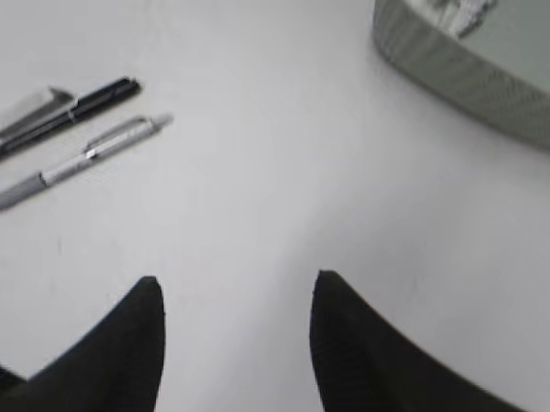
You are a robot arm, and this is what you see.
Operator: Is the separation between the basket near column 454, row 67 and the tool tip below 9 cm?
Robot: no
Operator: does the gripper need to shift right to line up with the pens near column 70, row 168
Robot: no
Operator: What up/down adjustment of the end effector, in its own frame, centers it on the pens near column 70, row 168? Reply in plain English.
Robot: The up/down offset of the pens near column 70, row 168 from the tool axis, in the gripper's frame, is 3.0 cm down.
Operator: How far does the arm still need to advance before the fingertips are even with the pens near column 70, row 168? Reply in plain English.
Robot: The gripper's remaining advance to be level with the pens near column 70, row 168 is 20.2 cm.
